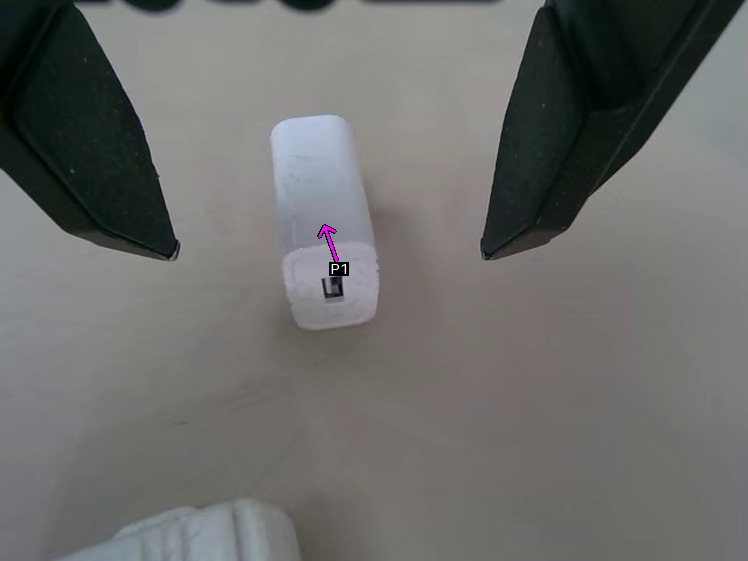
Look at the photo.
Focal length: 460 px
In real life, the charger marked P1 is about six centimetres long.
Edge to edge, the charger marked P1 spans two centimetres.
